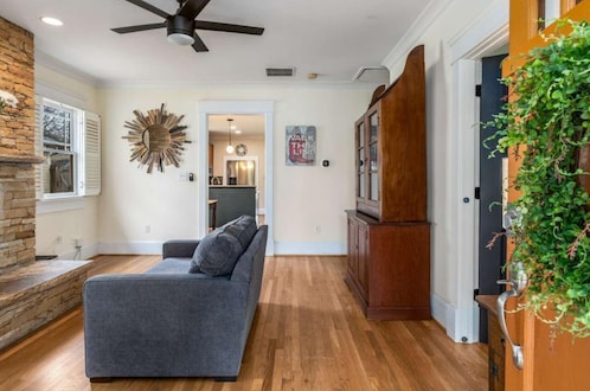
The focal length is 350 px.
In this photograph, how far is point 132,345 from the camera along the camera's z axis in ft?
6.83

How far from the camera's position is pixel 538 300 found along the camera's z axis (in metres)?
0.76

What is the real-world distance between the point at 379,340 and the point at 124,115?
4659mm

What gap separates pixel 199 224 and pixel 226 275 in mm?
3366

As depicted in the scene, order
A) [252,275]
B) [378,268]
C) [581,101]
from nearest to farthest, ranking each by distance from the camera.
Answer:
[581,101], [252,275], [378,268]

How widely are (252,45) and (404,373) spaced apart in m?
3.30

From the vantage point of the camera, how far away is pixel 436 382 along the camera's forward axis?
2.17m

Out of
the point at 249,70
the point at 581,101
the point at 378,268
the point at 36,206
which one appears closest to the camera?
the point at 581,101

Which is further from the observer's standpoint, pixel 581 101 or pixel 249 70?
pixel 249 70

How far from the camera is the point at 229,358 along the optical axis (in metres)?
2.12

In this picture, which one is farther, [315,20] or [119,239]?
[119,239]

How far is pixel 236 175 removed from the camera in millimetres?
12343

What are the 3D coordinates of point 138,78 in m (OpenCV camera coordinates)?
(-2.25, -1.67, 4.98)

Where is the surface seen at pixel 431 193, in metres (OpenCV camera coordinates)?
(1.21, -0.02, 3.14)

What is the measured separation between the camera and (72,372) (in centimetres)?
225

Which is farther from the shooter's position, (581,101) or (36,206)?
(36,206)

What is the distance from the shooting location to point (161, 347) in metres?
2.10

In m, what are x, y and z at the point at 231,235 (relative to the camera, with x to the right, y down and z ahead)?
(-0.40, 0.25, 2.23)

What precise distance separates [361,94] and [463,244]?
327 centimetres

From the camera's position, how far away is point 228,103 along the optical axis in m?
5.21

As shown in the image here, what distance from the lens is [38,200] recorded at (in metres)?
4.04

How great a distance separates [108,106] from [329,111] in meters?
3.32

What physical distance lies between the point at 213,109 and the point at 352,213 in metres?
2.71
